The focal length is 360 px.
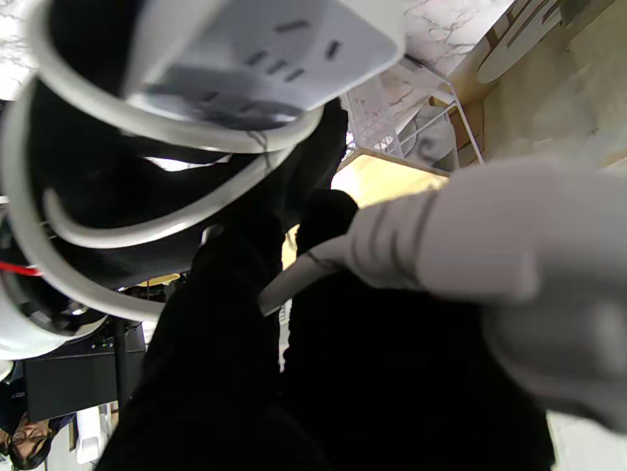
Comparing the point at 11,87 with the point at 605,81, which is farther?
the point at 605,81

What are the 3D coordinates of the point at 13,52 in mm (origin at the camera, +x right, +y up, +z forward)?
(-291, 177, 351)

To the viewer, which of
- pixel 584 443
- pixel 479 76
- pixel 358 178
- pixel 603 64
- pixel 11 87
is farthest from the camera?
pixel 479 76

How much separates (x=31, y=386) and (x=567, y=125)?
54.48 inches

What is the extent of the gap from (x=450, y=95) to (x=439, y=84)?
0.072 ft

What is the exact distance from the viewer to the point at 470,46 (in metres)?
0.465

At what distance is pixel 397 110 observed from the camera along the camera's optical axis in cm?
55.8

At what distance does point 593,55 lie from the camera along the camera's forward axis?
1.853 feet

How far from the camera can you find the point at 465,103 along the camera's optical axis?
0.853 meters

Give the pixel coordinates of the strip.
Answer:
(272,59)

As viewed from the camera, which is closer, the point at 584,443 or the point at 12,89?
the point at 12,89

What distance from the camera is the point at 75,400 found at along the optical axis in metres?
1.052

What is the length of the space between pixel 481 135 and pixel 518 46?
175 mm

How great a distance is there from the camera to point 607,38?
54.9cm

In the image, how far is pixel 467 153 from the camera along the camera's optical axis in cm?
81.7

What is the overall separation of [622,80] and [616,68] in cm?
2.5

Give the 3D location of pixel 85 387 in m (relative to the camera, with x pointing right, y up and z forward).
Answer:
(-0.711, -0.473, 1.092)

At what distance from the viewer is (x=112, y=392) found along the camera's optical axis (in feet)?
3.819
